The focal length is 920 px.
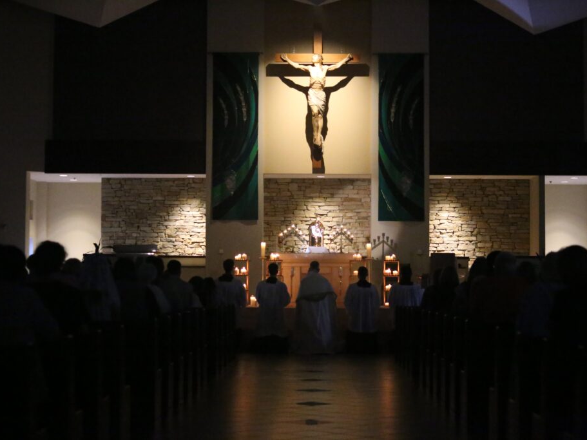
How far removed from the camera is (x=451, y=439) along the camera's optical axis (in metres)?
5.94

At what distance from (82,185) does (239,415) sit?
13102 mm

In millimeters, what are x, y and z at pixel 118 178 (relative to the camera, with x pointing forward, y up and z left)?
(18125, 809, 3439)

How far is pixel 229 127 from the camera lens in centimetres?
1690

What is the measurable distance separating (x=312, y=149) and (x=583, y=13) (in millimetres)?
5249

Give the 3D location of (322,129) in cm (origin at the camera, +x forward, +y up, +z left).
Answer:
(1698, 167, -53)

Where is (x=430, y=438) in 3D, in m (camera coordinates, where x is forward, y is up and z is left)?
(5.99, -1.42, -0.89)

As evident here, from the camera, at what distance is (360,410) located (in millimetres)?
7222

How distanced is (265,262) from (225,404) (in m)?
8.87

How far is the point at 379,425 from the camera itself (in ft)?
21.3

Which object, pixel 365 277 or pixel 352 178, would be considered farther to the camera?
pixel 352 178

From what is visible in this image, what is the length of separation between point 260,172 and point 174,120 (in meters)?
1.85

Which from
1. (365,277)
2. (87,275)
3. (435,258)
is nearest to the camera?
(87,275)

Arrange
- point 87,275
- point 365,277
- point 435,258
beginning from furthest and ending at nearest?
point 435,258, point 365,277, point 87,275

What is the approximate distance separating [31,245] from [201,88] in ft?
15.5

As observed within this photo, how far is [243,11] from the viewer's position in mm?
16931

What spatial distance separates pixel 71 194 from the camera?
62.8ft

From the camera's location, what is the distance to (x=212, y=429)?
20.5 feet

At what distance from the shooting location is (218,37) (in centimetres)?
1690

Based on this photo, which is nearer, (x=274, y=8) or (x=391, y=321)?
(x=391, y=321)

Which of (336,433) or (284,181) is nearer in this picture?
(336,433)

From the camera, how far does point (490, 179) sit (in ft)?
59.1

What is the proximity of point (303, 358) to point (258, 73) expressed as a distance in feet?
21.6
